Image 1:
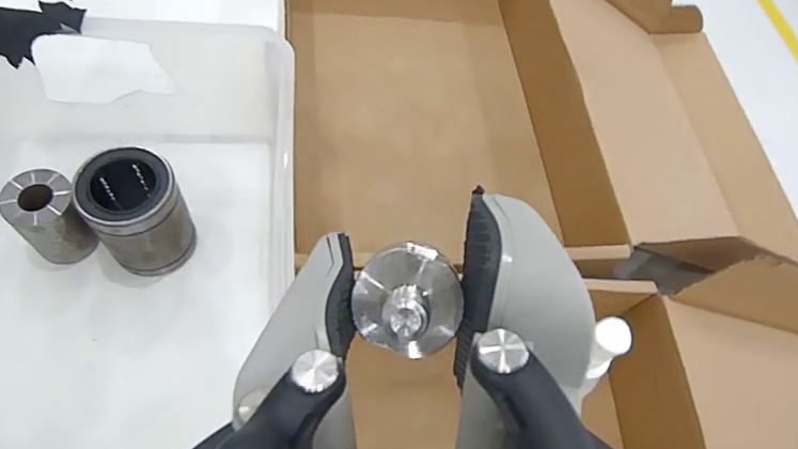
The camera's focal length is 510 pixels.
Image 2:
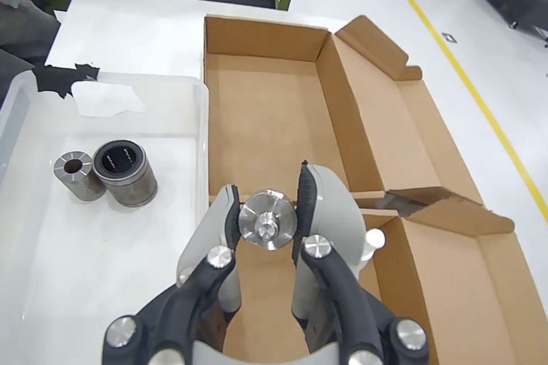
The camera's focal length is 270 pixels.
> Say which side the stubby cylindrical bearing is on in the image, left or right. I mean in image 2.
Left
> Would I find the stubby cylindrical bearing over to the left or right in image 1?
Left
